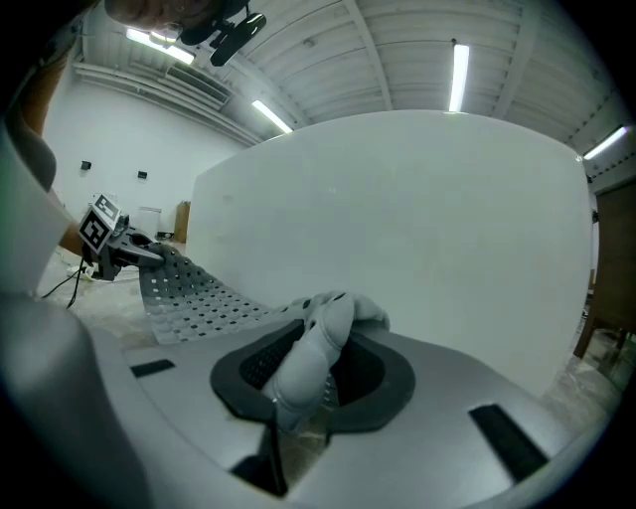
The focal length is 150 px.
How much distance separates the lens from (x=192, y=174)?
2282 mm

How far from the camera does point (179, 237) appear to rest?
1808mm

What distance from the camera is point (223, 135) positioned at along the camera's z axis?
96.72 inches

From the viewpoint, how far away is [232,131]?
2349 millimetres

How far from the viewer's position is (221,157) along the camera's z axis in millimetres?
2656
